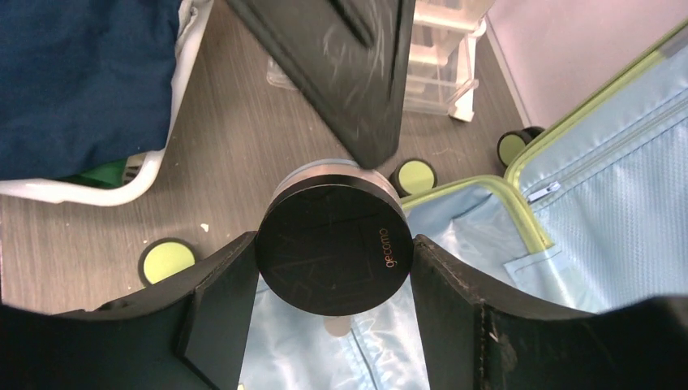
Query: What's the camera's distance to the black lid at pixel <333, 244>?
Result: about 131 millimeters
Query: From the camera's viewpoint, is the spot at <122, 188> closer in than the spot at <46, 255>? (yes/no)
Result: yes
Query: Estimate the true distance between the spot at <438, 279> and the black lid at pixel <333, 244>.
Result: about 42 millimeters
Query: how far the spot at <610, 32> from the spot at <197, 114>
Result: about 548 millimeters
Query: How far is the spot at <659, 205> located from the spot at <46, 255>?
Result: about 601 millimeters
